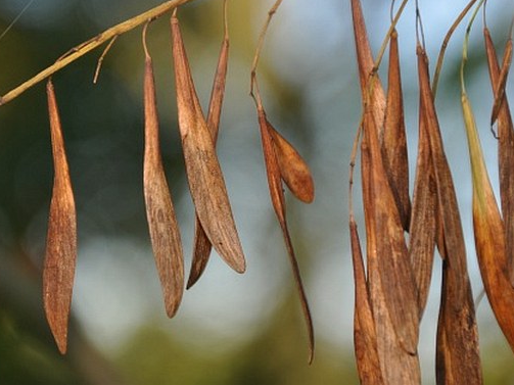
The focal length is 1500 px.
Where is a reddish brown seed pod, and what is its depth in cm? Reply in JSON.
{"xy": [58, 236], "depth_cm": 19.3}
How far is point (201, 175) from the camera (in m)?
0.191
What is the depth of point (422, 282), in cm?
18.6
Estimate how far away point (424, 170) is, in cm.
19.2
